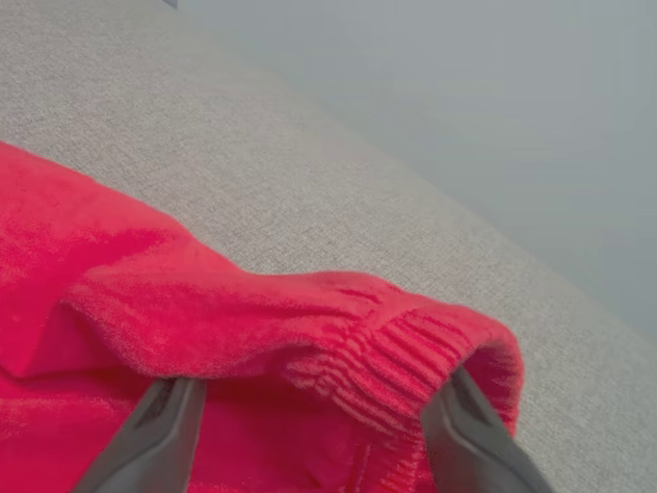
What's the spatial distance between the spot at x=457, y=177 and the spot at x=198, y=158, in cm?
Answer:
40.7 cm.
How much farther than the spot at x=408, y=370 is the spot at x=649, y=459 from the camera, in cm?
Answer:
14.3 cm.
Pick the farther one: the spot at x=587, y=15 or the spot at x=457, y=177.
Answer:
The spot at x=457, y=177.
